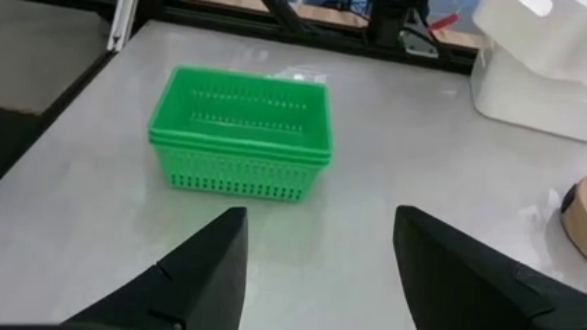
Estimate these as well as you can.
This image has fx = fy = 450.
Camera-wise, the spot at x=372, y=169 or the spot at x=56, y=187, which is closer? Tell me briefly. The spot at x=56, y=187 is in front.
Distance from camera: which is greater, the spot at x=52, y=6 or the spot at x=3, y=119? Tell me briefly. The spot at x=52, y=6 is further away.
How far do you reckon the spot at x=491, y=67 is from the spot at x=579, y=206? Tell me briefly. Approximately 8.7 inches.
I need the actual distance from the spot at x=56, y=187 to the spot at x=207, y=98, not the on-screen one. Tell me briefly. About 6.4 inches apart.
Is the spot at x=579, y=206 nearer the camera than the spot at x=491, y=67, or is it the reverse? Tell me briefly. That's the spot at x=579, y=206.
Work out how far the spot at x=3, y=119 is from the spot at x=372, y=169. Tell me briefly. Somewhere around 15.0 inches.
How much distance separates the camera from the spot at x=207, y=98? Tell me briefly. It's roughly 18.2 inches from the lens.
